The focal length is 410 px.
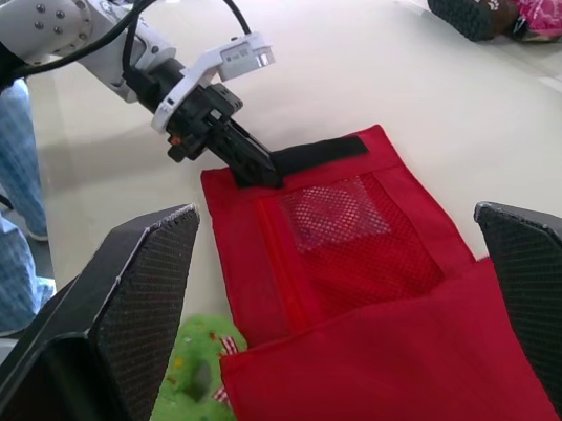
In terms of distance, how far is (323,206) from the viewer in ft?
1.114

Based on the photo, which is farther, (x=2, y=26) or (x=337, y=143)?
(x=337, y=143)

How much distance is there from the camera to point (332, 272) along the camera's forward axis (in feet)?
0.980

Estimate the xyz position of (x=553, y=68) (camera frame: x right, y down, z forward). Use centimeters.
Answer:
(36.3, -18.9, 51.7)

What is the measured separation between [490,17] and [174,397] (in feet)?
1.923

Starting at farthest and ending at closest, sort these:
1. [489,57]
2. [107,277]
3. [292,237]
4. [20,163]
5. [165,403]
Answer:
[20,163]
[489,57]
[292,237]
[165,403]
[107,277]

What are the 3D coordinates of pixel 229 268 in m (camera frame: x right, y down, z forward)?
(-0.039, 0.043, 0.307)

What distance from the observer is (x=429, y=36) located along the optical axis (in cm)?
58.4

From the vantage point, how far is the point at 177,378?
247 millimetres

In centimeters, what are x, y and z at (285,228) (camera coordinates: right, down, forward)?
(0.4, 1.4, 32.8)

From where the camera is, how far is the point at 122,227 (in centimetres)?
7.9

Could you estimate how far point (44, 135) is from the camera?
429 millimetres

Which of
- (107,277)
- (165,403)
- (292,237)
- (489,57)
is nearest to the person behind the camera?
(107,277)

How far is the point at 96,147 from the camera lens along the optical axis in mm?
412

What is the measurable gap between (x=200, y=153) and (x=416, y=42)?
390mm

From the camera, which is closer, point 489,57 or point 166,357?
point 166,357

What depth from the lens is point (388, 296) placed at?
281mm

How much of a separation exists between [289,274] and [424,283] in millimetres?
96

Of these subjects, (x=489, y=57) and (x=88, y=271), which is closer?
(x=88, y=271)

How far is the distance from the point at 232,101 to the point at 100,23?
11.8 cm

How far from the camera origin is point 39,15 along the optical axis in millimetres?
293

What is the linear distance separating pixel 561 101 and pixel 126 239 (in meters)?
0.550
